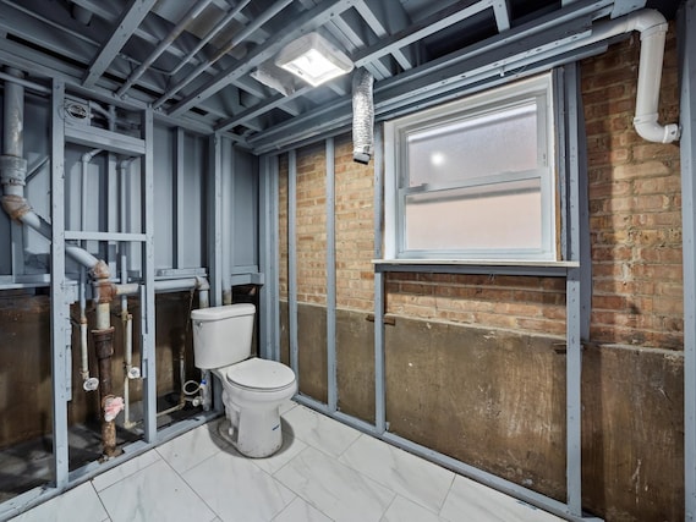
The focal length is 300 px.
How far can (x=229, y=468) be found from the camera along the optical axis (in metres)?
1.73

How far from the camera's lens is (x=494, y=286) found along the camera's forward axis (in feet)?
5.32

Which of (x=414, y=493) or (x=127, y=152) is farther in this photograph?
(x=127, y=152)

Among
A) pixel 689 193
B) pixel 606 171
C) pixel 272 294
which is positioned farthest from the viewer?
pixel 272 294

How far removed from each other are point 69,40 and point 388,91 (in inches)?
63.7

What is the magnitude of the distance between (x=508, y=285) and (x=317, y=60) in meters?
1.47

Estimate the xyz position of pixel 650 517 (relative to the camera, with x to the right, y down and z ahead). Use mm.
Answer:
(1285, 1091, 1271)

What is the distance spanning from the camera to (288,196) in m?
2.47

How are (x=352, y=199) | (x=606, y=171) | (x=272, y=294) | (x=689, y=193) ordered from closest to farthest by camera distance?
(x=689, y=193) < (x=606, y=171) < (x=352, y=199) < (x=272, y=294)

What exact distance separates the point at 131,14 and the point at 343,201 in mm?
1396

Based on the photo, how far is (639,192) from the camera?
128 cm

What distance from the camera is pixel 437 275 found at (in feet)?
5.91

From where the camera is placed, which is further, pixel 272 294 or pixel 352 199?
pixel 272 294

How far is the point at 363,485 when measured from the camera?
1600 millimetres

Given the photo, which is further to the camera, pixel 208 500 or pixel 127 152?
pixel 127 152

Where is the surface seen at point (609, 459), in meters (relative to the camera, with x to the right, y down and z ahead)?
(1.18, 0.89, 1.35)

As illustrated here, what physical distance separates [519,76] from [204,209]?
2.24 metres

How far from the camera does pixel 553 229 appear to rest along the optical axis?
4.81 ft

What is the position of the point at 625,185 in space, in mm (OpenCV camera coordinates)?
(1210, -331, 1302)

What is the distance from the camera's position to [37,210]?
170 centimetres

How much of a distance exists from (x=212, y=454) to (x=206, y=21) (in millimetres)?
2352

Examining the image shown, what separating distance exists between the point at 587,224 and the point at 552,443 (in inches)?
42.0

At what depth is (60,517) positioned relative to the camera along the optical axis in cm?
140
